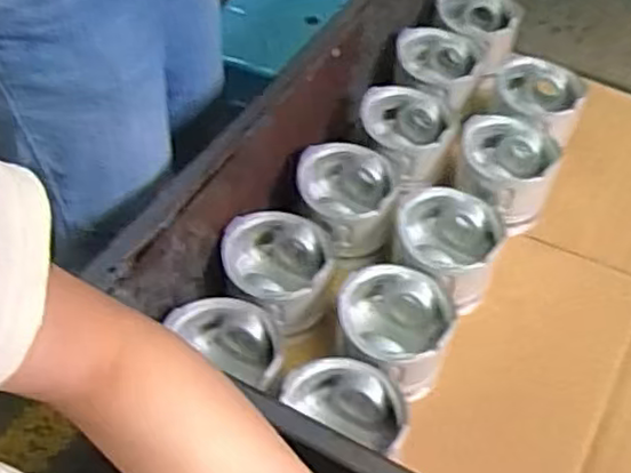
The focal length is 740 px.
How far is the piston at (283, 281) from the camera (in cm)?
71.4
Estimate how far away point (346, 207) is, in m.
0.733
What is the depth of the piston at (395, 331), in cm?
68.3
